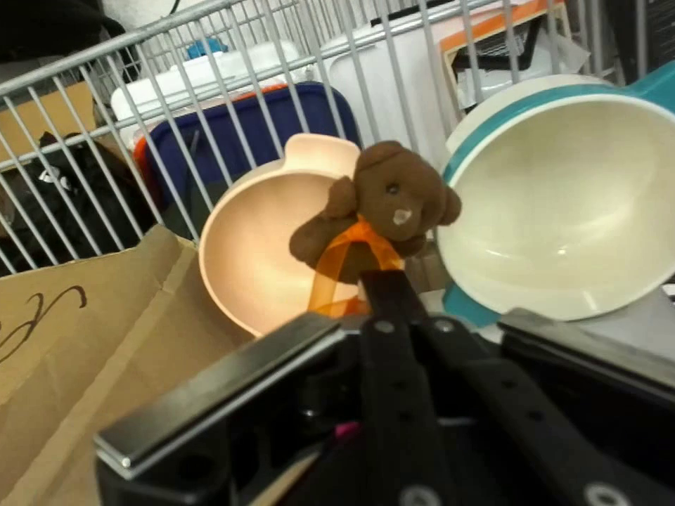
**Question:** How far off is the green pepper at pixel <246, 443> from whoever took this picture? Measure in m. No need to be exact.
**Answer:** No green pepper in view, so I can't say.

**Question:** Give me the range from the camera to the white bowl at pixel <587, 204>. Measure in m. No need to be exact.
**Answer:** 0.31 meters

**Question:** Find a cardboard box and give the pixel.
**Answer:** <60, 366>

